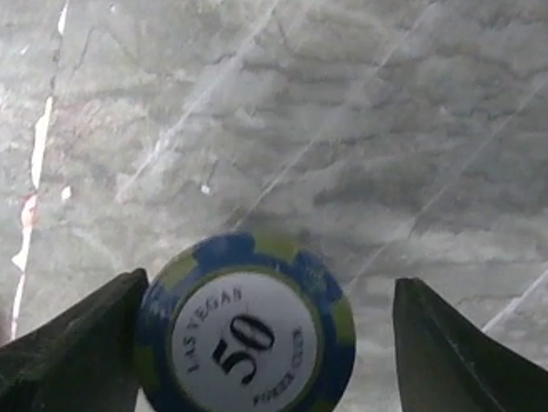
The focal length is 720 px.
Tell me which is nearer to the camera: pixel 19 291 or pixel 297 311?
pixel 297 311

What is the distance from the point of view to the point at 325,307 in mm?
128

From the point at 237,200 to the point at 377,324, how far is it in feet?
0.181

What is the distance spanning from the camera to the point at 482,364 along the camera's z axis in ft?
0.311

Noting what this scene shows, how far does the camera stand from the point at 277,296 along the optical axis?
12.4 cm

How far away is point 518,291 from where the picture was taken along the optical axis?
0.202 metres

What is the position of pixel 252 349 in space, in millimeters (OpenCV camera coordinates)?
(-4, 25, 125)

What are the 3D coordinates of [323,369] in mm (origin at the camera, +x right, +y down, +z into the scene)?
(9, 29, 127)

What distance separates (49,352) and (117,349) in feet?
0.087

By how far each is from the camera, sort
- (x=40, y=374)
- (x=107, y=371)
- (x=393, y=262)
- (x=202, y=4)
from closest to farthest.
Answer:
(x=40, y=374) < (x=107, y=371) < (x=202, y=4) < (x=393, y=262)

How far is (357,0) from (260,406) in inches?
3.77

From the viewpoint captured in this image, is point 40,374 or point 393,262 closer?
point 40,374

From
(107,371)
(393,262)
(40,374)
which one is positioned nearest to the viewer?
(40,374)

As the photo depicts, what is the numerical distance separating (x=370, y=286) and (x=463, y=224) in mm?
31

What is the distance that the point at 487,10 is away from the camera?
169mm

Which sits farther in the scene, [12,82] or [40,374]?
[12,82]

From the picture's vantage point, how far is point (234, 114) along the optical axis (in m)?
0.181

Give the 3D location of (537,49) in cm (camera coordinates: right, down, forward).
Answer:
(6.4, -3.8, 17.3)

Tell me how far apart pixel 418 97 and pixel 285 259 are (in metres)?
0.071

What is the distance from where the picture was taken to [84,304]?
12.5 cm

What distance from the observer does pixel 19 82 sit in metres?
0.179

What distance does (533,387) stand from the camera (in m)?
0.086

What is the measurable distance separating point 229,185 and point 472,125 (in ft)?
0.211
